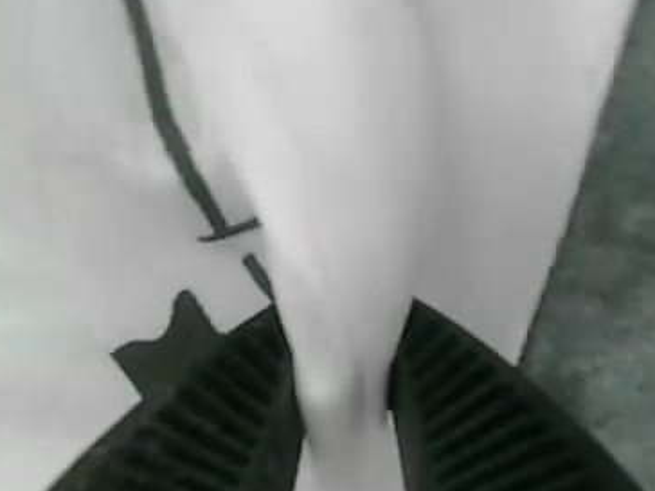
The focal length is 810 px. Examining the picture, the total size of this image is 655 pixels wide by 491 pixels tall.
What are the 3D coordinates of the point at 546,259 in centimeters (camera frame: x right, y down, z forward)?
(4.0, 0.3, 14.6)

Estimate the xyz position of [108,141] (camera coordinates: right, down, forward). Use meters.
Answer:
(-0.035, -0.017, 0.136)

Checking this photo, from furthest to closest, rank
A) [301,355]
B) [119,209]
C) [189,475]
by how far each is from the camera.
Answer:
[119,209] → [301,355] → [189,475]

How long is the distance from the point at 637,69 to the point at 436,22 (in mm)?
34

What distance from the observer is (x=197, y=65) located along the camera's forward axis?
126mm

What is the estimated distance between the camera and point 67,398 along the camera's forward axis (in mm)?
161

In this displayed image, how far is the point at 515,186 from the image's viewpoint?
0.14m

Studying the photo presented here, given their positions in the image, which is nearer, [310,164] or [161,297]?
[310,164]

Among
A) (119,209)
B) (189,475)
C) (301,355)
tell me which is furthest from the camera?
(119,209)

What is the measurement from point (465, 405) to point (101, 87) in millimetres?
75

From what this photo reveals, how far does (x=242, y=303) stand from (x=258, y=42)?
0.166 ft

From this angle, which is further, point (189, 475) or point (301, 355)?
point (301, 355)

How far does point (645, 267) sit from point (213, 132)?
8.0 cm

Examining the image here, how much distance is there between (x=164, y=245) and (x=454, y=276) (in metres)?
0.05

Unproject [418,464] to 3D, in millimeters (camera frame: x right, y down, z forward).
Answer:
(11, 27, 101)

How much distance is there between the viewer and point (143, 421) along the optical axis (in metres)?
0.10

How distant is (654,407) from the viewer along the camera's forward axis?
0.532 ft

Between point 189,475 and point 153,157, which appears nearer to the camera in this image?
point 189,475

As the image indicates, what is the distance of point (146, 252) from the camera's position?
14.6 centimetres

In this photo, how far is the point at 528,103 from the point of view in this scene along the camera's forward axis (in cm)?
12.9

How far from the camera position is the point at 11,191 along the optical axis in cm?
14.1

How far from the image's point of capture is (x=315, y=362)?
122 mm
